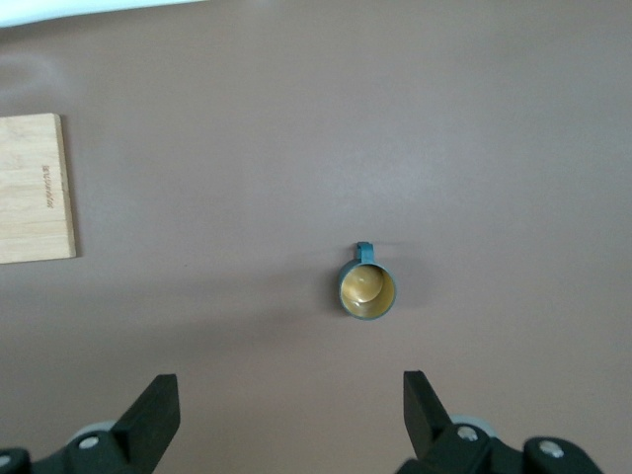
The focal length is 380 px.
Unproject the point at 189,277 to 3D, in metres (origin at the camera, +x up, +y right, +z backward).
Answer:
(-0.066, -0.216, -0.638)

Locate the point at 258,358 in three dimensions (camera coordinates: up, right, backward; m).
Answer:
(-0.203, -0.101, -0.643)

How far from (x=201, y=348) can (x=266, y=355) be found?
0.359 feet

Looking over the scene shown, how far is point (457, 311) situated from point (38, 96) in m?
0.782

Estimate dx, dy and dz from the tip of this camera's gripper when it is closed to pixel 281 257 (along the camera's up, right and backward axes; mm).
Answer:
(29, -49, -469)

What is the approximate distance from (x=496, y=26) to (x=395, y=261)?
1.338 feet

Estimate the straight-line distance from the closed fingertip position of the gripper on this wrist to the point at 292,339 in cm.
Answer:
48.9

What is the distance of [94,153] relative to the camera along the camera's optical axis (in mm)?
631

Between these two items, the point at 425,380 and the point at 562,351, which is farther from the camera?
the point at 562,351

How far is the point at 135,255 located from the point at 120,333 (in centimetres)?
13.7

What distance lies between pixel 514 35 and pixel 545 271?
1.256 ft

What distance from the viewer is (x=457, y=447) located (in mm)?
101

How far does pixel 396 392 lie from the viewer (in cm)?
64.0

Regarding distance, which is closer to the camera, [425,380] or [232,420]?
[425,380]

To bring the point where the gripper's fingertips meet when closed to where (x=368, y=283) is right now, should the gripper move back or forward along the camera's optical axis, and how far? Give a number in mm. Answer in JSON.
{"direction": "forward", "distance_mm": 454}

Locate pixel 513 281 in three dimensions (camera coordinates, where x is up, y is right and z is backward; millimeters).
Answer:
(-71, 321, -625)

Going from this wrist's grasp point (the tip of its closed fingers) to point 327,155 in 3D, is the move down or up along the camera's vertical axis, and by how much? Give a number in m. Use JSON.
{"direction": "up", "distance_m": 0.195}

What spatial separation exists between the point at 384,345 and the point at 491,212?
27.9cm

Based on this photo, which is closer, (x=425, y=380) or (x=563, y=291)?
(x=425, y=380)

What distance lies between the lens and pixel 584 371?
63.0 cm

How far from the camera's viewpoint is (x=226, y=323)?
64.1 cm

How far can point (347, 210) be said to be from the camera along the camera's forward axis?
0.626 m

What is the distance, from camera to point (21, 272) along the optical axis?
2.110 feet

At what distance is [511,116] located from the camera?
61.0 cm

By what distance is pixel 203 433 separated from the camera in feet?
2.139
